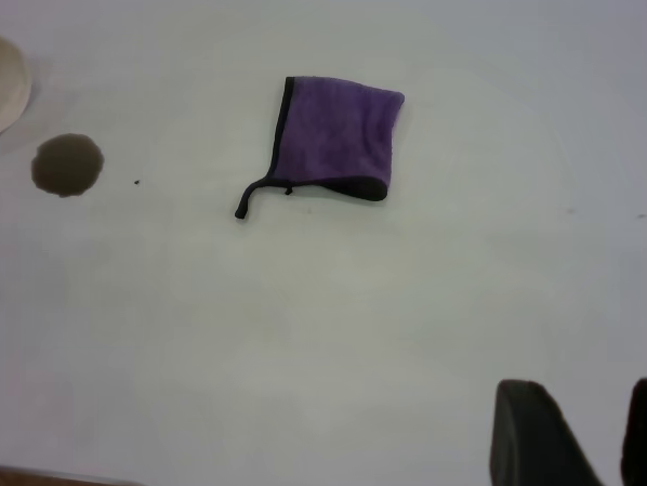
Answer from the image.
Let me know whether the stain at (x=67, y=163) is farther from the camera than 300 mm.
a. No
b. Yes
b
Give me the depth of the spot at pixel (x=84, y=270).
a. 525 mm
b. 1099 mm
a
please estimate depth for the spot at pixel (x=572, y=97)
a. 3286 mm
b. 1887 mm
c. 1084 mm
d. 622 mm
d
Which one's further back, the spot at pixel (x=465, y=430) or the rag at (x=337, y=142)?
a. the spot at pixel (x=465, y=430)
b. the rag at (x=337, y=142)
b
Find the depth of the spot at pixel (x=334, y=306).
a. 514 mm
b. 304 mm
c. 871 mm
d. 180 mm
a
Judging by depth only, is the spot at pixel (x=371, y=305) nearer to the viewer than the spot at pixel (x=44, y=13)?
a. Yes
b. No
a
